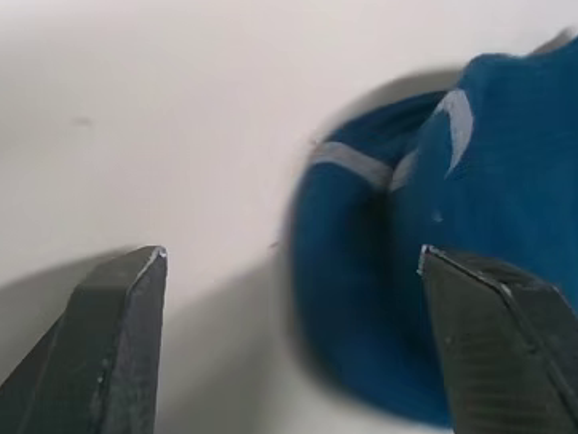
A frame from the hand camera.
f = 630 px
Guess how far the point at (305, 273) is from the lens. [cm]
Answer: 12.3 cm, roughly.
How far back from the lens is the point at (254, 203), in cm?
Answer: 13.6 cm from the camera.
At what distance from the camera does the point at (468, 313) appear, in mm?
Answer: Maybe 84 mm.
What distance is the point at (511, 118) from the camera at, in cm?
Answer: The camera is 15.7 cm from the point at (511, 118).
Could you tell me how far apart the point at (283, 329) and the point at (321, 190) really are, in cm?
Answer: Somewhere around 3.0 cm.
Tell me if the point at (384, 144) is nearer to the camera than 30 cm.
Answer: yes
